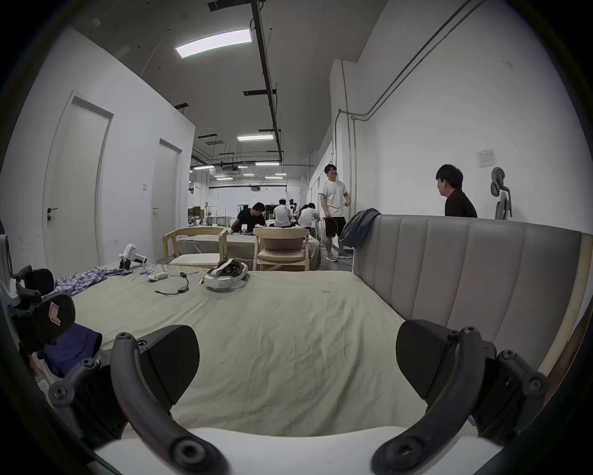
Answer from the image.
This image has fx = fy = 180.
sensor-to-point 412,246 distance (m) = 0.53
point 289,100 depth value (m) = 4.96
point 329,267 to point 319,96 dist (m) = 5.66
point 429,284 depth estimate (m) = 0.42
range point 289,100 to point 429,284 (m) = 6.79
camera range to point 281,217 (m) = 4.99
closest to lens, point 410,248 or point 319,96 = point 410,248
